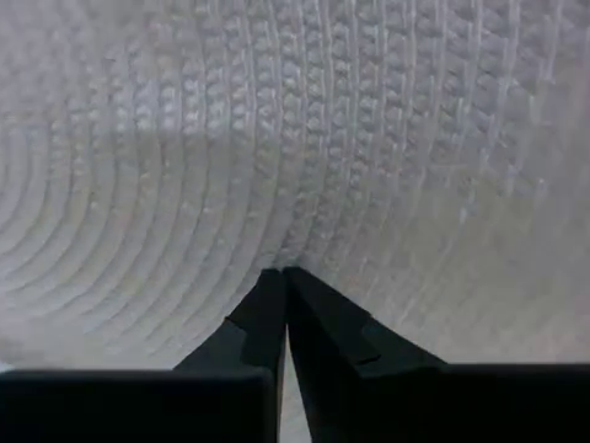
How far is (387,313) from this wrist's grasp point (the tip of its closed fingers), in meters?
0.025

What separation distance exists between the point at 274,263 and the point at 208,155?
0.033m

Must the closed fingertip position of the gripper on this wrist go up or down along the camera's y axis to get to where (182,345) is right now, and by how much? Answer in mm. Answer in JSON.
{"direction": "down", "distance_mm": 20}

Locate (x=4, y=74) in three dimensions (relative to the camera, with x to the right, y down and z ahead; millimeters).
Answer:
(-70, -35, 89)

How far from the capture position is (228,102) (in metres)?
0.090

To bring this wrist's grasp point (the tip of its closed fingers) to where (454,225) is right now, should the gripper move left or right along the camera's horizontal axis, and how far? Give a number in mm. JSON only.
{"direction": "right", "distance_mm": 38}

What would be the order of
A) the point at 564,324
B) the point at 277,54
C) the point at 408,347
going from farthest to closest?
the point at 564,324, the point at 277,54, the point at 408,347

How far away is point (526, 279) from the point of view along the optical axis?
10.4 cm

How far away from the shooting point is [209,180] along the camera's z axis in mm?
98

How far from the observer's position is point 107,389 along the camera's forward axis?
32 mm

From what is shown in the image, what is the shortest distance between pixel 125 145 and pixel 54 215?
3.1cm

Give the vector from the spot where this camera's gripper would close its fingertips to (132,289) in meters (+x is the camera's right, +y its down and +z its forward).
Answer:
(-0.048, 0.002, 0.003)

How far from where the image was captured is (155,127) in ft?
0.306

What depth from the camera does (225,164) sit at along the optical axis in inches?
3.79

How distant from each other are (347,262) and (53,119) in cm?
8.2

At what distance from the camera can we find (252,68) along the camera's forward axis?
0.288 ft

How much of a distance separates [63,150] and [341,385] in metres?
0.086

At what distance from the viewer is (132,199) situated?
101 mm

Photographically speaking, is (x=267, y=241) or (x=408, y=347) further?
(x=267, y=241)

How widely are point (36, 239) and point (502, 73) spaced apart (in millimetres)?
123

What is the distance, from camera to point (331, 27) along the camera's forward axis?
3.27 inches

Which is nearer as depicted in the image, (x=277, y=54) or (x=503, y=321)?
(x=277, y=54)

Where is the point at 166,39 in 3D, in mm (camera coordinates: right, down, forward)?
(-28, -40, 85)

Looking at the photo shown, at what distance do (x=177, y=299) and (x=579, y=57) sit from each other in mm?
109

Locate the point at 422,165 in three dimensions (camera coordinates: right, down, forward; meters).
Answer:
(0.029, -0.013, 0.094)

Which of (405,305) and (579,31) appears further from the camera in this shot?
(405,305)

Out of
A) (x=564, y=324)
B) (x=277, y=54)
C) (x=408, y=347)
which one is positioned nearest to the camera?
(x=408, y=347)
